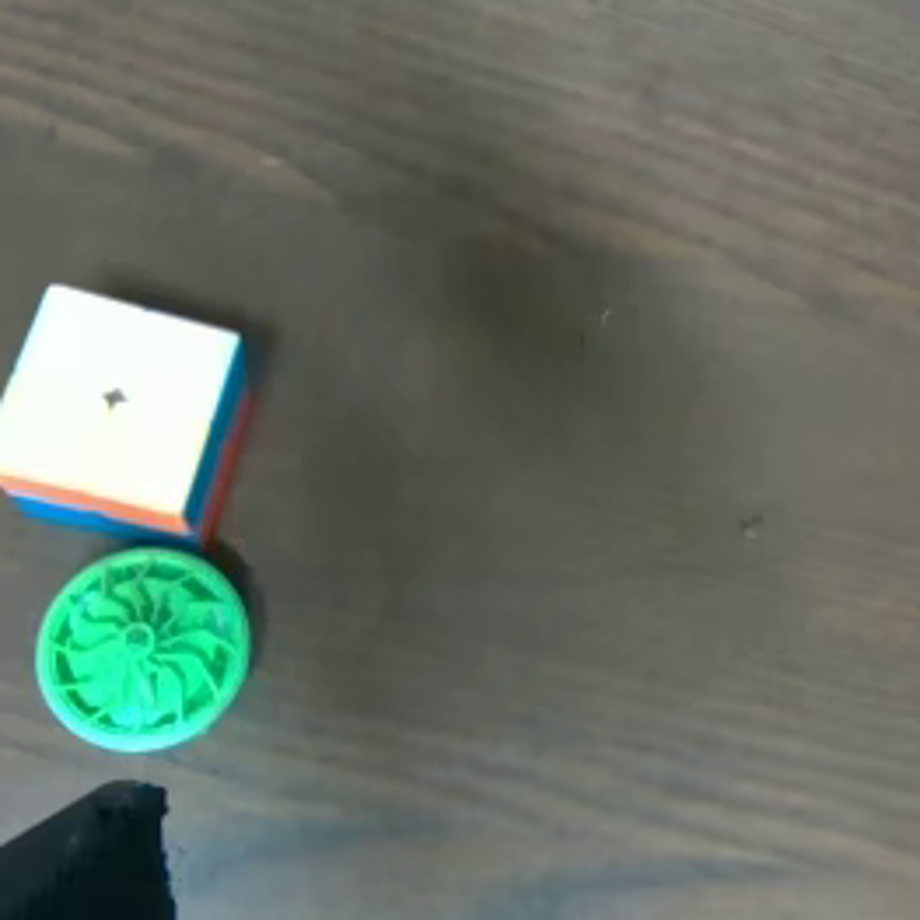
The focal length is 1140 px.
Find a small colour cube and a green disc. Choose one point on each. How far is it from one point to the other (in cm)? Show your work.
Small colour cube: pixel (110, 442), depth ≈ 27.7 cm
Green disc: pixel (141, 638), depth ≈ 28.7 cm
Offset across the image ≈ 5.0 cm
Depth offset = 28.7 - 27.7 = 1.0 cm
Straight-line distance = √(offset across the image² + depth offset²) = √(5.0² + 1.0²) = 5.1 cm
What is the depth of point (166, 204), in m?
0.351
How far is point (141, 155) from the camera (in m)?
0.353
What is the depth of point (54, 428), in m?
0.274
